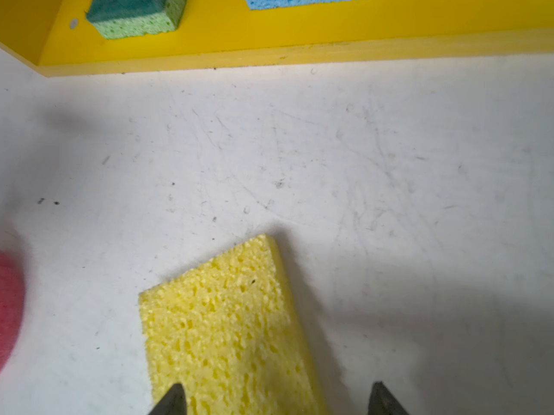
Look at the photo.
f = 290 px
Query: Which edge of the green sponge at column 137, row 5, right or left as the camera sees it, should a person grab to hold it at the end nearest the gripper?
Result: right
Query: Would shifting the yellow sponge at column 223, row 329 to the left, in the camera's view, reduce its clearance from the green sponge at column 137, row 5?
Result: yes
